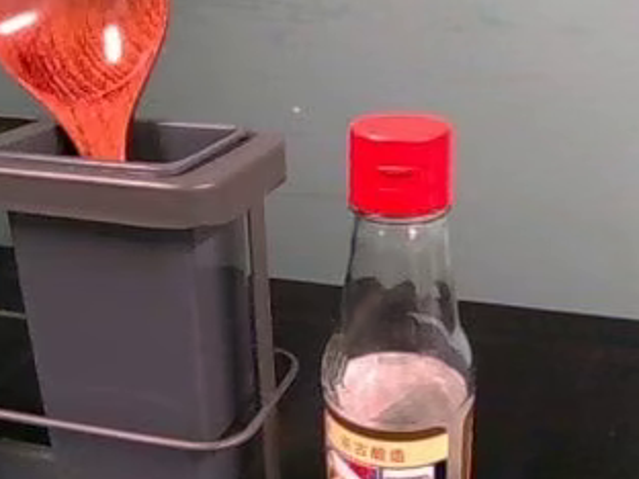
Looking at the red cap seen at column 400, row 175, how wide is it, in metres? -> 0.027
